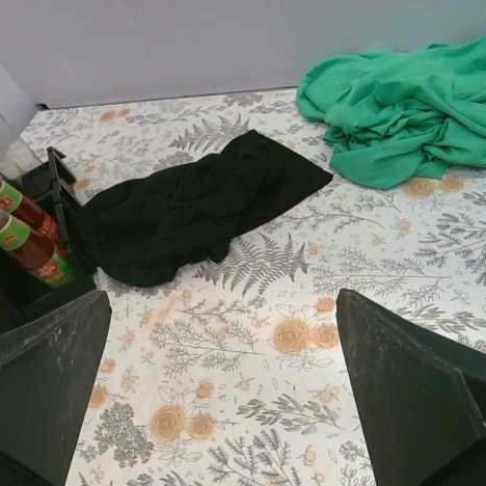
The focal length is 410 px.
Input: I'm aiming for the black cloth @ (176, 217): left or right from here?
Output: left
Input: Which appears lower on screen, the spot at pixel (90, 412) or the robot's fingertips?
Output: the spot at pixel (90, 412)
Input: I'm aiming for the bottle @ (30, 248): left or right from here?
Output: left
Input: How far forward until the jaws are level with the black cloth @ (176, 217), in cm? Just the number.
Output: 30
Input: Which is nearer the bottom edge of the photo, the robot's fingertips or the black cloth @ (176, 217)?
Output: the robot's fingertips
